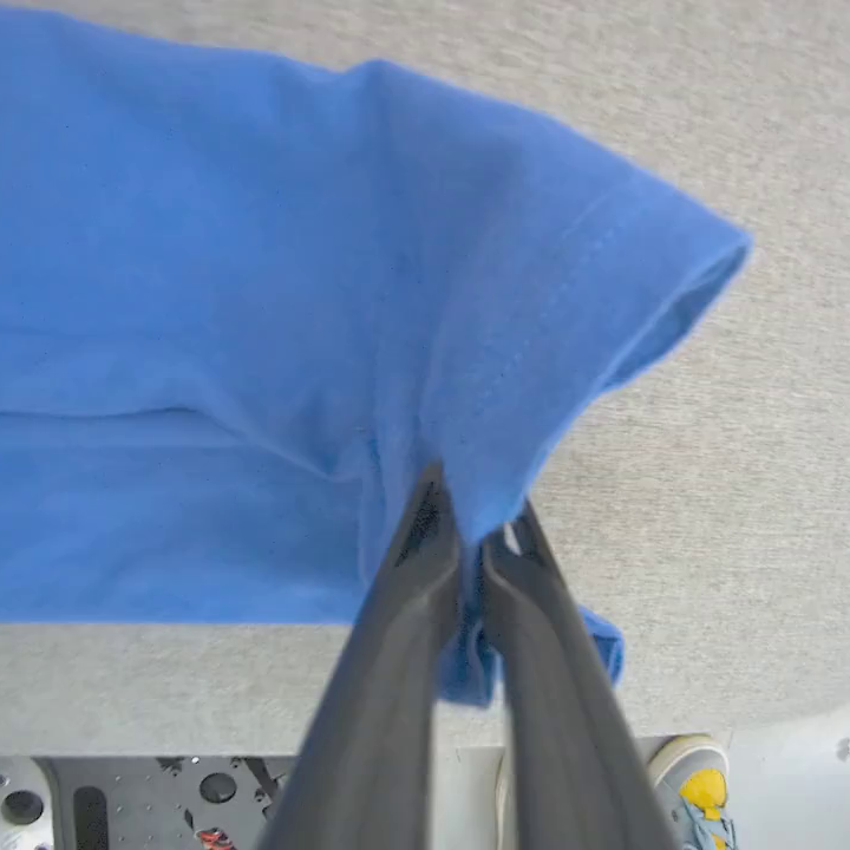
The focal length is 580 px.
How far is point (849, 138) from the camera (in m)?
0.185
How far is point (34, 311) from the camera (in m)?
0.132
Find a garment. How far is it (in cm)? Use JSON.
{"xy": [46, 294], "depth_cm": 13.2}
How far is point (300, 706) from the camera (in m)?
0.184
